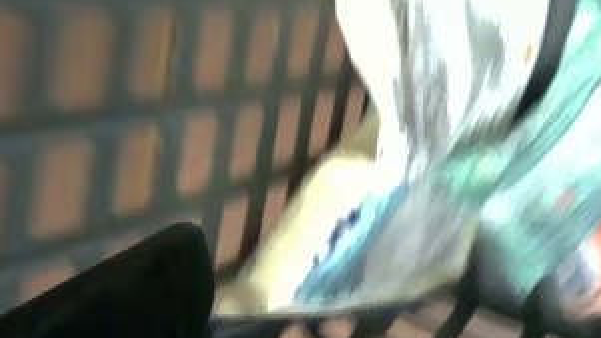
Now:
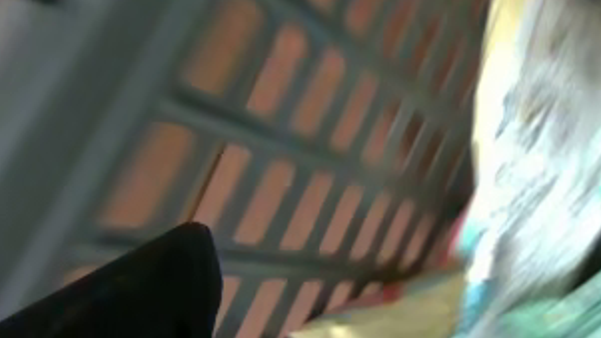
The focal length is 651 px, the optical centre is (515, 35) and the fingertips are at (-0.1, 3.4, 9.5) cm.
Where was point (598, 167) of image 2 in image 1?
[493, 37]
